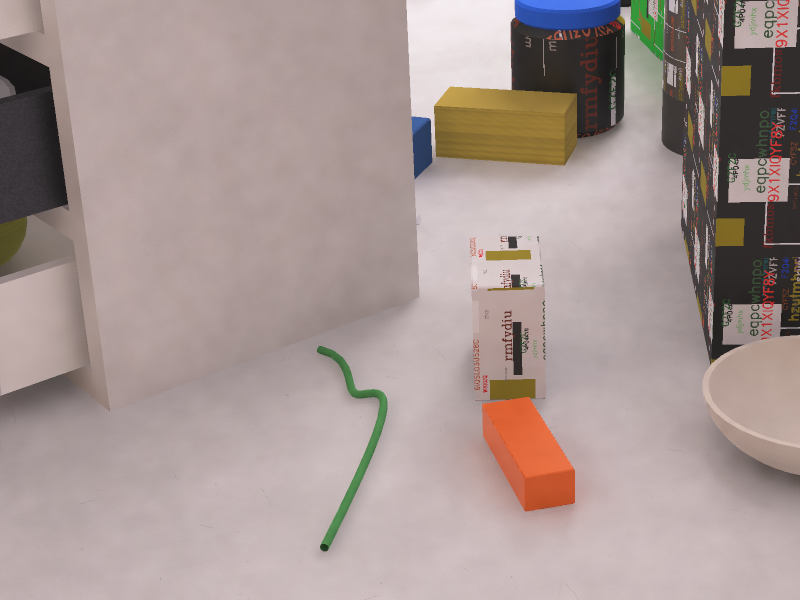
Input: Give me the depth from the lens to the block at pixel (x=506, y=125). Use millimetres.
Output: It's about 1214 mm away.
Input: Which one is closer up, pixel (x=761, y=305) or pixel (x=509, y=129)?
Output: Pixel (x=761, y=305) is closer to the camera.
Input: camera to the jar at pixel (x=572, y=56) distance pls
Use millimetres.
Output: Estimated at 1228 mm.
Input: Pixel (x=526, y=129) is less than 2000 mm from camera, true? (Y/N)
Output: Y
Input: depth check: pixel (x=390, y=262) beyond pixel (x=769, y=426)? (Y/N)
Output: Y
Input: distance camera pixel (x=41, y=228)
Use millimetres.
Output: 1106 mm.
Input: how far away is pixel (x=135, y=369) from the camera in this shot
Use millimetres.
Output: It's about 927 mm away.
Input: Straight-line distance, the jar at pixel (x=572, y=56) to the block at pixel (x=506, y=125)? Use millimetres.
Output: They're about 70 mm apart.
